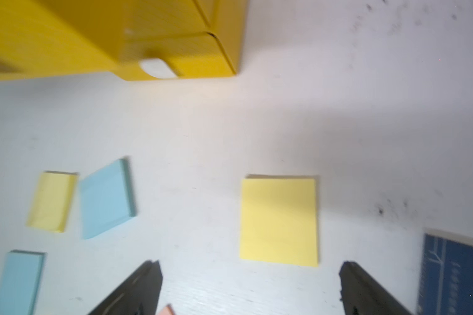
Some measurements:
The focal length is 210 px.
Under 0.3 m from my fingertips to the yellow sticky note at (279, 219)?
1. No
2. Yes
2. Yes
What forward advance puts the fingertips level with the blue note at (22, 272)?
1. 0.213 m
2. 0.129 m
2. 0.129 m
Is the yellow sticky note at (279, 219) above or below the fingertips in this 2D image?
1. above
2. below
1. above
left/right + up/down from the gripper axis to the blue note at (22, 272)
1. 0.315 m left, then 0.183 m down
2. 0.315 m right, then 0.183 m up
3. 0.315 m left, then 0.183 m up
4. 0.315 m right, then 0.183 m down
1. 0.315 m left, then 0.183 m down
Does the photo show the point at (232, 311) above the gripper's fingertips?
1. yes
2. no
2. no
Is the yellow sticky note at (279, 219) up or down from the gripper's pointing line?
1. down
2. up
1. down
